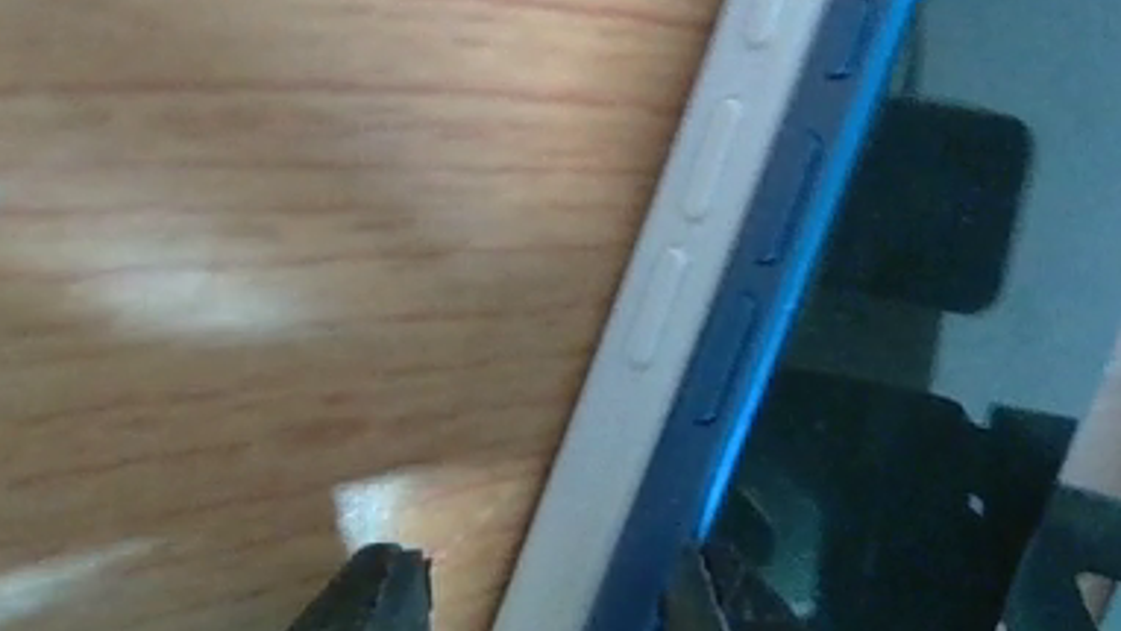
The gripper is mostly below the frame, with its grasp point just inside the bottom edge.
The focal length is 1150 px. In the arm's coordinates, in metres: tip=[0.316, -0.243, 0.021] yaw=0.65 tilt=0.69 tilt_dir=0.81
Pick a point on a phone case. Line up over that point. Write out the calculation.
Phone case: pixel (694, 177)
Going straight down, the gripper lands at: (454, 539)
Gap right in the image ≈ 0.022 m
Gap up in the image ≈ 0.032 m
Image right, in the arm's axes = (cos(yaw), sin(yaw)) = (cos(0.65), sin(0.65)) = (0.796, 0.605)
Image up, in the arm's axes = (-sin(yaw), cos(yaw)) = (-0.605, 0.796)
Move = gap right × image right + gap up × image up = 0.022 × (0.796, 0.605) + 0.032 × (-0.605, 0.796) = (-0.002, 0.039) m
Target = tip + move = (0.316, -0.243) + (-0.002, 0.039) = (0.314, -0.204) m
Distance to move = √((-0.002)² + 0.039²) = 0.039 m
Lined up to begin with (within 0.02 m)? 0.039 ≥ 0.02, so no
